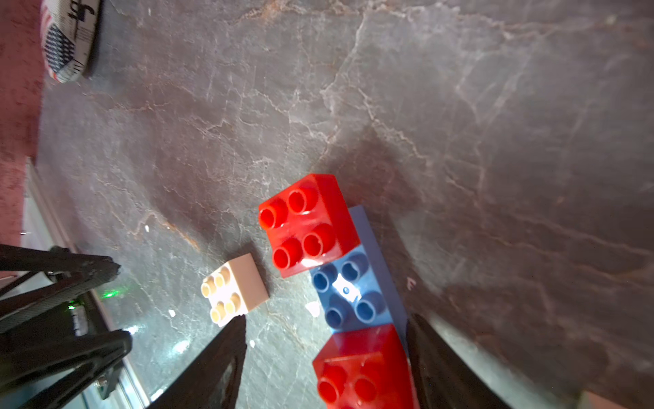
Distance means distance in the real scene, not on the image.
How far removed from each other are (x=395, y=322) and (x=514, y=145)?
0.264ft

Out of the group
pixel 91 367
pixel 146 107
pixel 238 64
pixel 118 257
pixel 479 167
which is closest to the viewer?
pixel 479 167

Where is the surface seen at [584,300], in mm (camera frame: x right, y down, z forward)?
(93, 34, 82)

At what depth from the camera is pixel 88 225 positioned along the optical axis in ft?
0.977

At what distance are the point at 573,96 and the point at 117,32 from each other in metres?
0.352

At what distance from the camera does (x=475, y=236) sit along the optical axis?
96mm

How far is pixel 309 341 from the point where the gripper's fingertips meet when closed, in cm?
5.6

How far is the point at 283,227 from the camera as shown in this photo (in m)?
0.096

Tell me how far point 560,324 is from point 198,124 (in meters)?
0.228

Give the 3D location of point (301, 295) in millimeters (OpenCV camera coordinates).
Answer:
(-13, 55, 142)

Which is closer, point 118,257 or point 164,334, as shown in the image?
point 164,334

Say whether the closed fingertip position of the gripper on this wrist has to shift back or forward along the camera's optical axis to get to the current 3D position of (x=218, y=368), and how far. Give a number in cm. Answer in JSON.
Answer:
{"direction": "back", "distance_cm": 2.3}

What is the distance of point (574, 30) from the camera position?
0.257 feet

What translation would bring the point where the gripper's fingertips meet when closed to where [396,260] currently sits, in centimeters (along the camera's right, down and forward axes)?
(3.5, -2.3, 1.7)

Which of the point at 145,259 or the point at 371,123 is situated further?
the point at 145,259

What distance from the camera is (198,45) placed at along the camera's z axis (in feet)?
0.564

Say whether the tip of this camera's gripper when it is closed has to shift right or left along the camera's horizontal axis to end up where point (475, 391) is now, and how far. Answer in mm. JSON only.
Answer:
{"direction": "right", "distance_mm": 39}

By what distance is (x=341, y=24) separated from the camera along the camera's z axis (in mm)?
118

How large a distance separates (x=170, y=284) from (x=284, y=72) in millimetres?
201

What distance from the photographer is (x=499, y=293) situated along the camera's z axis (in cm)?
9.4

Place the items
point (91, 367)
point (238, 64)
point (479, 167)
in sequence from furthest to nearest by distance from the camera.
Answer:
1. point (238, 64)
2. point (91, 367)
3. point (479, 167)

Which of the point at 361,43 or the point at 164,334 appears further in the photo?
the point at 164,334

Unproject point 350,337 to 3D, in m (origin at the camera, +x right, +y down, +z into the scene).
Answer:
(0.012, 0.054, 0.097)

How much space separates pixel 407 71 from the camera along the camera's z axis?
0.343 feet

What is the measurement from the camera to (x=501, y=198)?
0.091 meters

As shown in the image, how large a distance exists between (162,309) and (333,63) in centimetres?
25.1

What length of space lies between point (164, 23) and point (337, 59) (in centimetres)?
17.1
